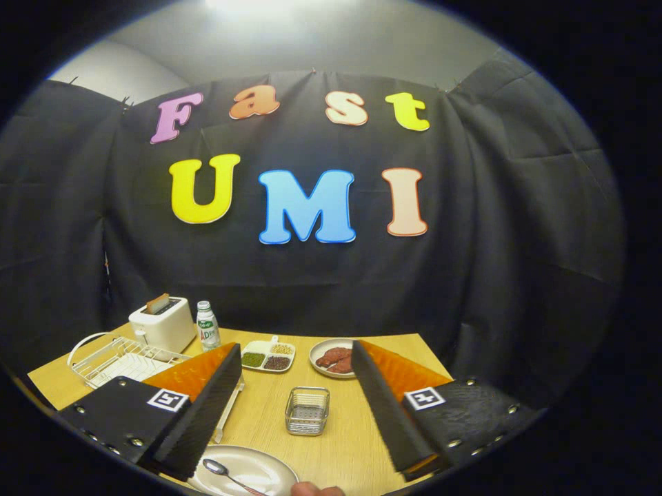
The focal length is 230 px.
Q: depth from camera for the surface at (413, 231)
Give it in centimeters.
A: 85.2 centimeters.
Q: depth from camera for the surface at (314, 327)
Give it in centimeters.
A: 84.9 centimeters.
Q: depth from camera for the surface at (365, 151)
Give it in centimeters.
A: 81.3 centimeters.
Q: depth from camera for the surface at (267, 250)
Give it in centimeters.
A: 80.1 centimeters.
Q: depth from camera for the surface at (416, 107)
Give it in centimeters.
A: 81.3 centimeters.
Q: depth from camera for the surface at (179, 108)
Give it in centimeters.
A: 67.8 centimeters.
